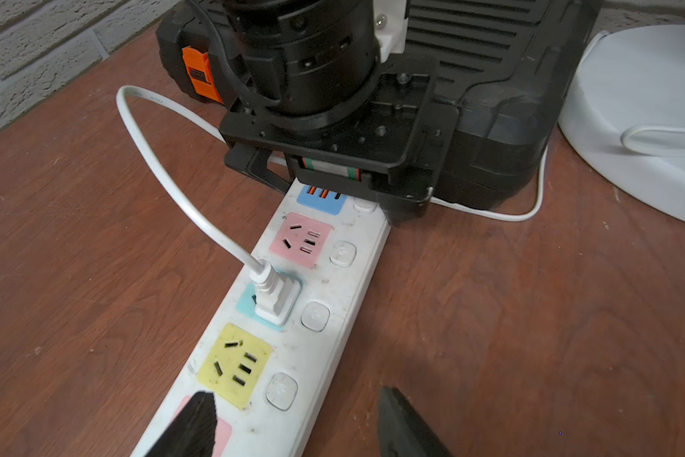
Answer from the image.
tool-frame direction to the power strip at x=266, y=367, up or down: Down.
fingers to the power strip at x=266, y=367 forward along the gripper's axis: 4.8 cm.
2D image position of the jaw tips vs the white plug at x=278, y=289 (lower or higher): Lower.
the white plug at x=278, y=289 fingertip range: 6.9 cm.
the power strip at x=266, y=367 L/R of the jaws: Left.
